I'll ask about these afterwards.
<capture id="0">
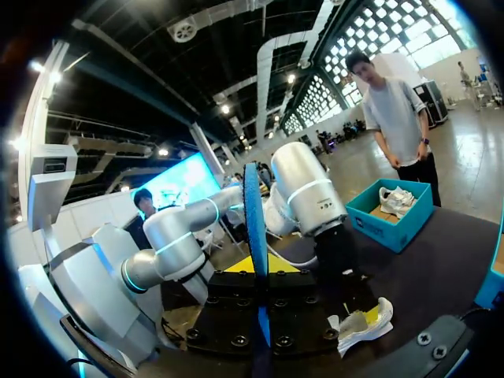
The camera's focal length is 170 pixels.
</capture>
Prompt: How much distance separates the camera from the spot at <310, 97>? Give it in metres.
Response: about 7.05 metres

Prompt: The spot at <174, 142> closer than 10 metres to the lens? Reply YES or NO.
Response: YES

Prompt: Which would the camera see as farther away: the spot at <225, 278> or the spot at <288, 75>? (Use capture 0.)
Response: the spot at <288, 75>

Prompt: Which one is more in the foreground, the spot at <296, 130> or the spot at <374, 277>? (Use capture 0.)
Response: the spot at <374, 277>

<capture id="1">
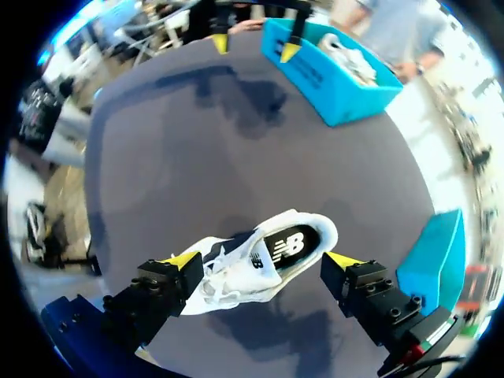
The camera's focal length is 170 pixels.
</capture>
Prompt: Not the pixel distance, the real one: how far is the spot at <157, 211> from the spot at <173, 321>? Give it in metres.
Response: about 0.22 metres

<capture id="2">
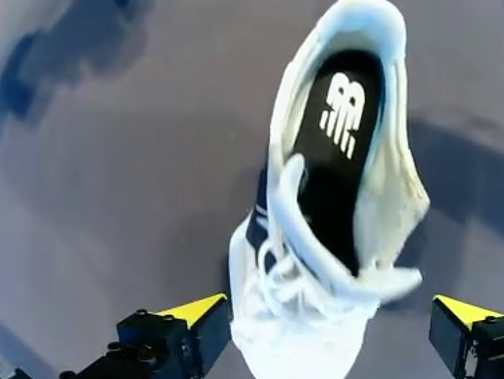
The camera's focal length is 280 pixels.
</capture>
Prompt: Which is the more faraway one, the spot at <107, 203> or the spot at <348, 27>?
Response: the spot at <107, 203>

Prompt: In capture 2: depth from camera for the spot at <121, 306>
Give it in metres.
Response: about 0.24 metres

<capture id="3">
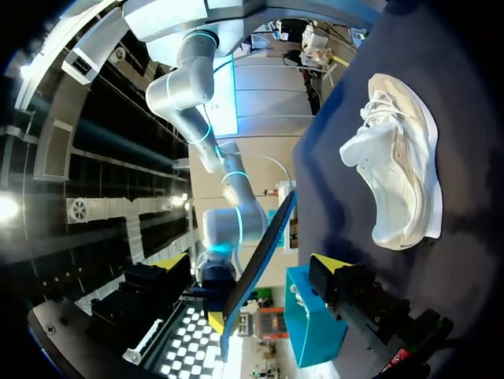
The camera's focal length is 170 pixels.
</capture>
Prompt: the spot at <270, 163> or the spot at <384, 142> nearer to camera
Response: the spot at <384, 142>

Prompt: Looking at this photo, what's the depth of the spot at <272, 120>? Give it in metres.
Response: about 2.13 metres

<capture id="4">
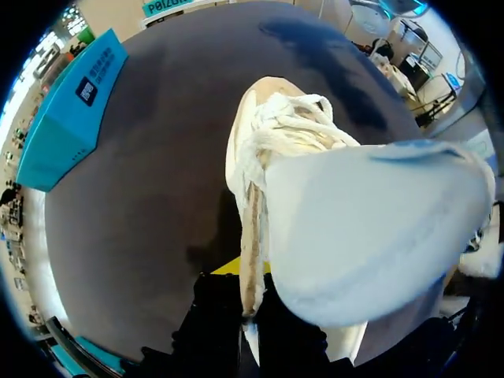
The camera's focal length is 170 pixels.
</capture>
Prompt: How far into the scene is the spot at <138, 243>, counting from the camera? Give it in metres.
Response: about 0.17 metres

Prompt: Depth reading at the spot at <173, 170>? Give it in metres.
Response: about 0.18 metres

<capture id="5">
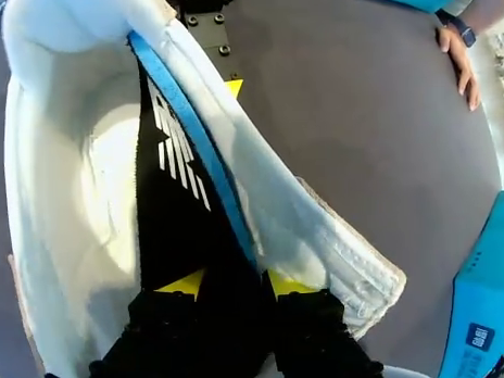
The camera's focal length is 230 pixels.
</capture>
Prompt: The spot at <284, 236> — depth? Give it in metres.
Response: about 0.09 metres

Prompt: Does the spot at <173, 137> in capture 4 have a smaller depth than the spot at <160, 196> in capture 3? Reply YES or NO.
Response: YES

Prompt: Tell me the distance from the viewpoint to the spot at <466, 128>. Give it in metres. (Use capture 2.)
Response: about 0.22 metres

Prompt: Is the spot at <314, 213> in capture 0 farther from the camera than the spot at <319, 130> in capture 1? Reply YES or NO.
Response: NO

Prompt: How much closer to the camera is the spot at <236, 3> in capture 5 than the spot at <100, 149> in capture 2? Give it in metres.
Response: 0.10 metres

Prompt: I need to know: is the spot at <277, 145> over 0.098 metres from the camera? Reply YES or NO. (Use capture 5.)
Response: YES

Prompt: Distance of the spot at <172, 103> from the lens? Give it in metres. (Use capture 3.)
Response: about 0.35 metres

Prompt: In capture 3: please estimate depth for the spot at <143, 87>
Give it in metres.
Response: about 4.04 metres

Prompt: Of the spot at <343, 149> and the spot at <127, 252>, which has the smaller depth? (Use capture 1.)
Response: the spot at <127, 252>

